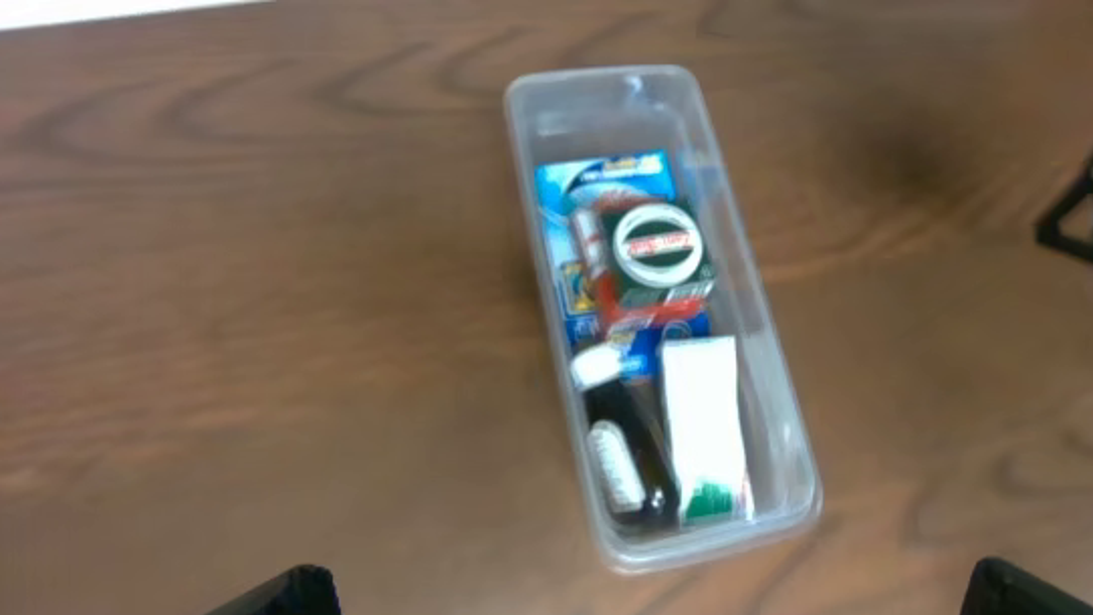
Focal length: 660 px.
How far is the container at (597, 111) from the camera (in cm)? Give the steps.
Actual size ≈ 32.4 cm
Opposite edges: (596, 69), (718, 556)
Size in pixels = √((718 − 596)² + (556 − 69)²) = 502 px
Distance = focal length × actual size ÷ size in pixels = 660 × 32.4 ÷ 502 = 42.6 cm
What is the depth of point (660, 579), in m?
0.441
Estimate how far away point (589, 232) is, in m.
0.438
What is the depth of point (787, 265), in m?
0.532
